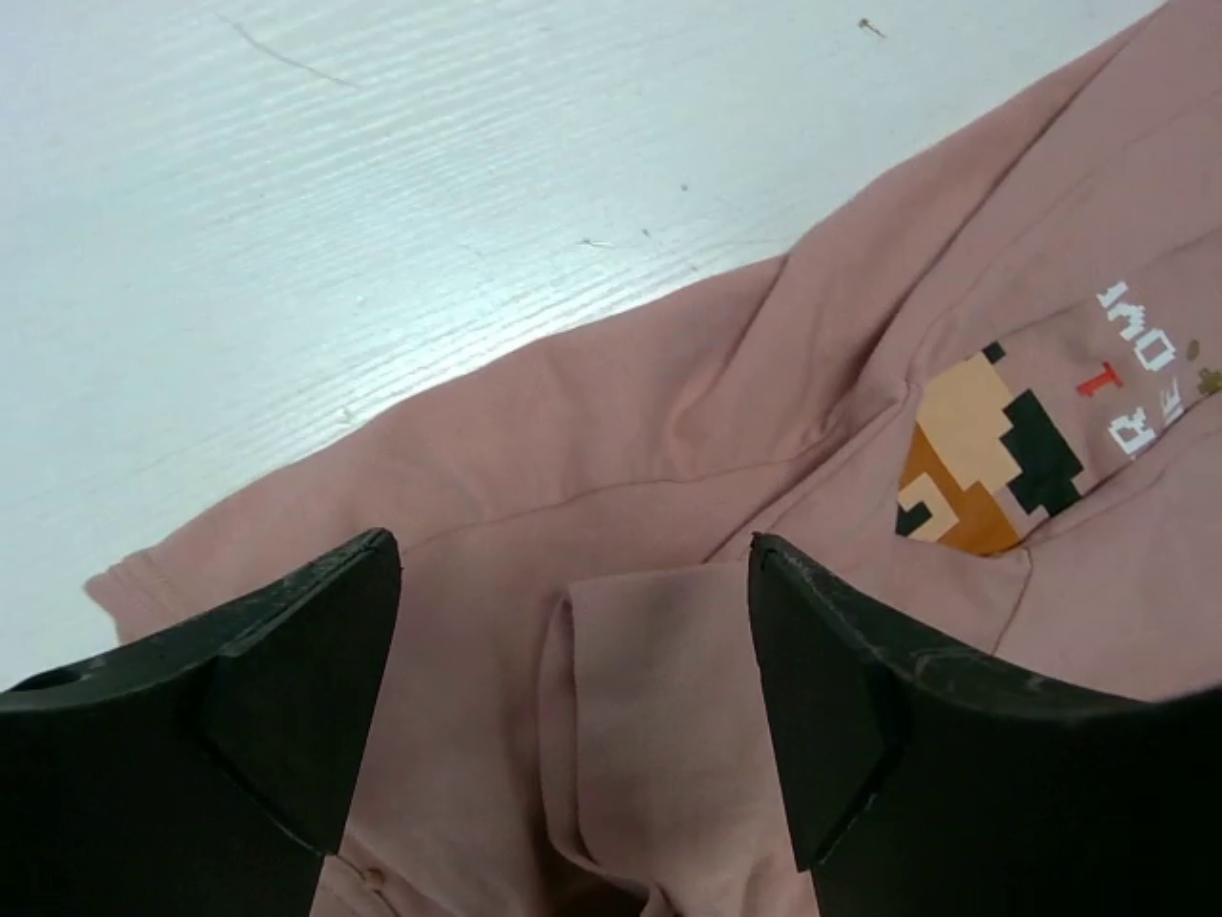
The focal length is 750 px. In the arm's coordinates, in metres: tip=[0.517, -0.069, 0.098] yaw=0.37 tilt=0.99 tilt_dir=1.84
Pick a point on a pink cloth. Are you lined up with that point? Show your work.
Pink cloth: at (575, 495)
Going straight down, the gripper lands at: (546, 547)
Error right in the picture ≈ 0.008 m
Error up in the picture ≈ 0.014 m
Picture right, in the arm's axes = (cos(yaw), sin(yaw)) = (cos(0.37), sin(0.37)) = (0.932, 0.362)
Picture up, in the arm's axes = (-sin(yaw), cos(yaw)) = (-0.362, 0.932)
Move = error right × picture right + error up × picture up = 0.008 × (0.932, 0.362) + 0.014 × (-0.362, 0.932) = (0.002, 0.016) m
Target = tip + move = (0.517, -0.069) + (0.002, 0.016) = (0.519, -0.053) m
Distance to move = √(0.002² + 0.016²) = 0.016 m
Lined up (within 0.02 m)? 0.016 < 0.02, so yes
